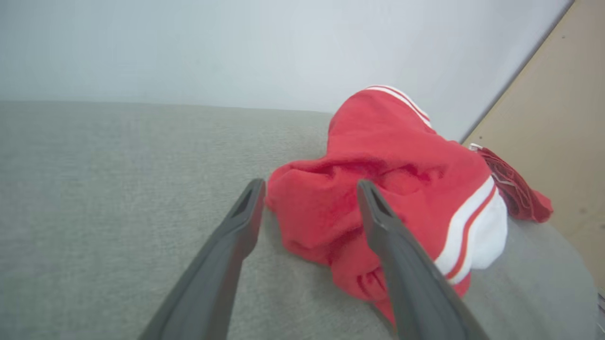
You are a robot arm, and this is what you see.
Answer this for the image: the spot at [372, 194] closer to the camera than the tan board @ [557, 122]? yes
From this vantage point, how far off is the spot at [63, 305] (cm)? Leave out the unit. 10.8
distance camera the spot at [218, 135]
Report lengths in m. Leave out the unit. 0.262
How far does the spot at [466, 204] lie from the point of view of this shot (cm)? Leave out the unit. 15.9
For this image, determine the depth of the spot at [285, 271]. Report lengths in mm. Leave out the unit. 165
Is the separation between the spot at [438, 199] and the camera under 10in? yes
